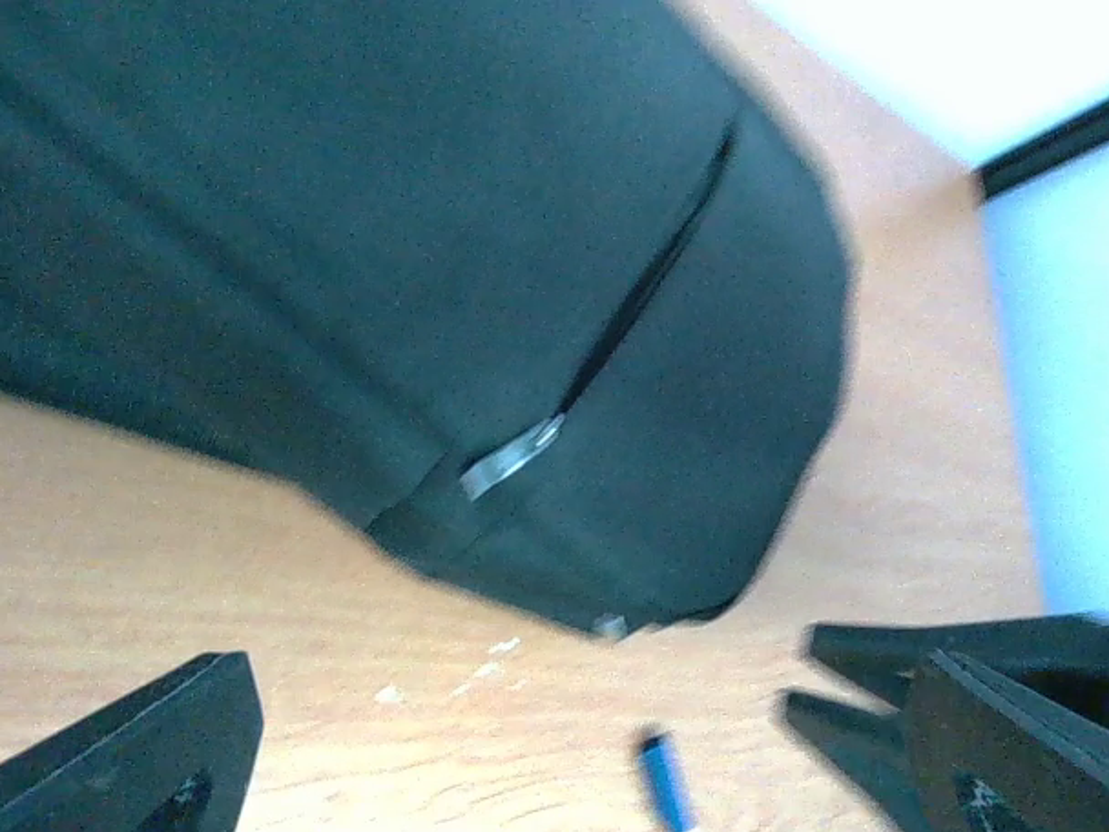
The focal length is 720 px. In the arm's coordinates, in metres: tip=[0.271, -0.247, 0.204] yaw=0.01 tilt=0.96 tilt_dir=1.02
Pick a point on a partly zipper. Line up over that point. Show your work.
Partly zipper: pixel (500, 464)
Spot straight below the gripper: (246, 690)
Error right in the image ≈ 0.049 m
Error up in the image ≈ 0.069 m
Image right, in the arm's axes = (cos(yaw), sin(yaw)) = (cos(0.01), sin(0.01)) = (1.000, 0.010)
Image up, in the arm's axes = (-sin(yaw), cos(yaw)) = (-0.010, 1.000)
Move = error right × image right + error up × image up = 0.049 × (1.000, 0.010) + 0.069 × (-0.010, 1.000) = (0.048, 0.069) m
Goal = tip + move = (0.271, -0.247) + (0.048, 0.069) = (0.319, -0.178) m
Length of the move = √(0.048² + 0.069²) = 0.084 m
Lined up to begin with (within 0.02 m)? 0.084 ≥ 0.02, so no
